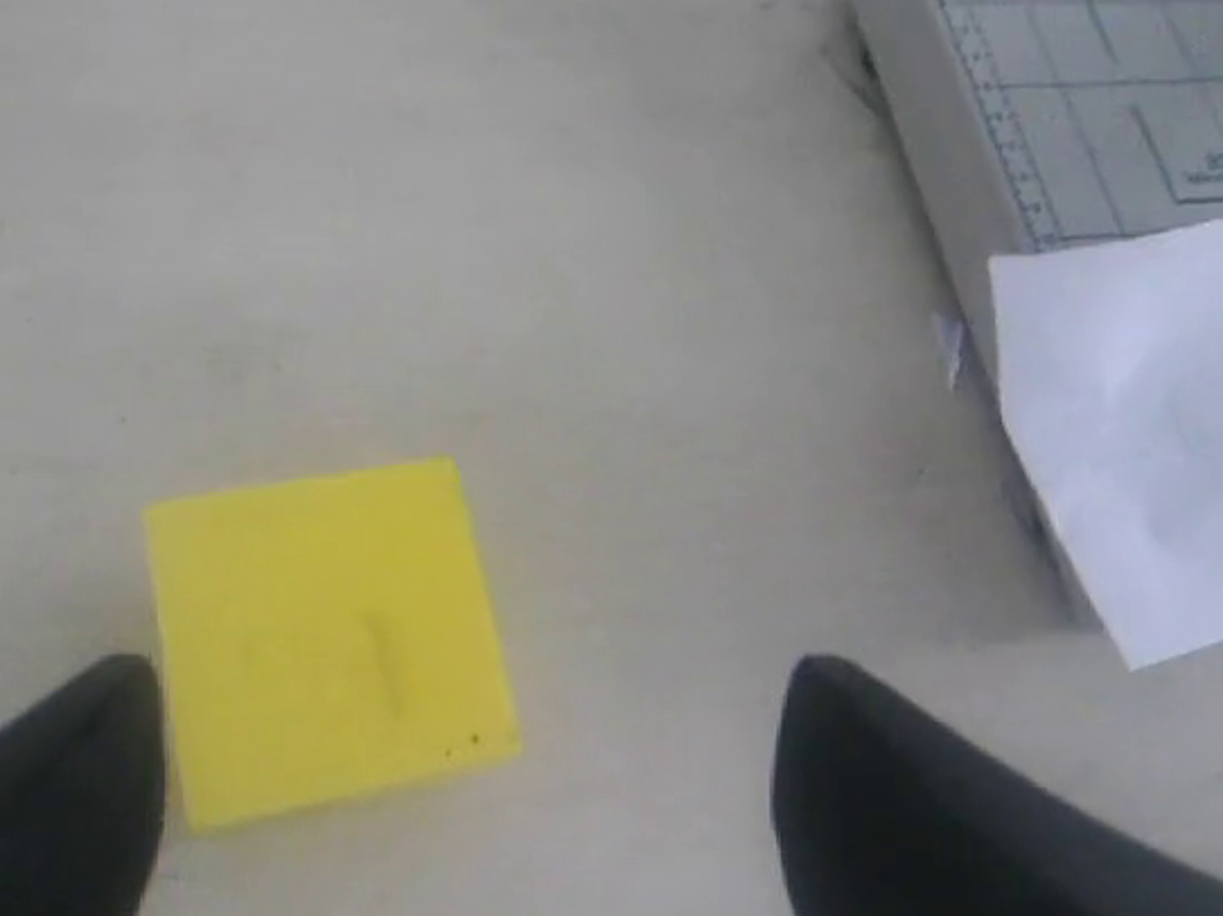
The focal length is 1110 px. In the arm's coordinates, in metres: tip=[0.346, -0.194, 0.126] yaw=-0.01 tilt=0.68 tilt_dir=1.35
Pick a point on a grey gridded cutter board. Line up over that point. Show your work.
Grey gridded cutter board: at (1111, 116)
Going straight down, the gripper lands at: (401, 814)
Offset right in the image ≈ 0.194 m
Offset up in the image ≈ 0.193 m
Image right, in the arm's axes = (cos(yaw), sin(yaw)) = (cos(-0.01), sin(-0.01)) = (1.000, -0.010)
Image up, in the arm's axes = (-sin(yaw), cos(yaw)) = (0.010, 1.000)
Move = offset right * image right + offset up * image up = 0.194 * (1.000, -0.010) + 0.193 * (0.010, 1.000) = (0.196, 0.191) m
Goal = tip + move = (0.346, -0.194) + (0.196, 0.191) = (0.542, -0.003) m
Length of the move = sqrt(0.196^2 + 0.191^2) = 0.274 m
Already lined up (within 0.02 m)? 0.274 >= 0.02, so no
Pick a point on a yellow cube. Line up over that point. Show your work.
Yellow cube: at (332, 635)
Going straight down, the gripper lands at: (401, 814)
Offset right in the image ≈ -0.019 m
Offset up in the image ≈ 0.030 m
Image right, in the arm's axes = (cos(yaw), sin(yaw)) = (cos(-0.01), sin(-0.01)) = (1.000, -0.010)
Image up, in the arm's axes = (-sin(yaw), cos(yaw)) = (0.010, 1.000)
Move = offset right * image right + offset up * image up = -0.019 * (1.000, -0.010) + 0.030 * (0.010, 1.000) = (-0.019, 0.030) m
Goal = tip + move = (0.346, -0.194) + (-0.019, 0.030) = (0.327, -0.164) m
Length of the move = sqrt((-0.019)^2 + 0.030^2) = 0.036 m
Already lined up (within 0.02 m)? 0.036 >= 0.02, so no
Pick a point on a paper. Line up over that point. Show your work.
Paper: at (1122, 432)
Going straight down, the gripper lands at: (401, 814)
Offset right in the image ≈ 0.171 m
Offset up in the image ≈ 0.092 m
Image right, in the arm's axes = (cos(yaw), sin(yaw)) = (cos(-0.01), sin(-0.01)) = (1.000, -0.010)
Image up, in the arm's axes = (-sin(yaw), cos(yaw)) = (0.010, 1.000)
Move = offset right * image right + offset up * image up = 0.171 * (1.000, -0.010) + 0.092 * (0.010, 1.000) = (0.172, 0.090) m
Goal = tip + move = (0.346, -0.194) + (0.172, 0.090) = (0.518, -0.104) m
Length of the move = sqrt(0.172^2 + 0.090^2) = 0.194 m
Already lined up (within 0.02 m)? 0.194 >= 0.02, so no
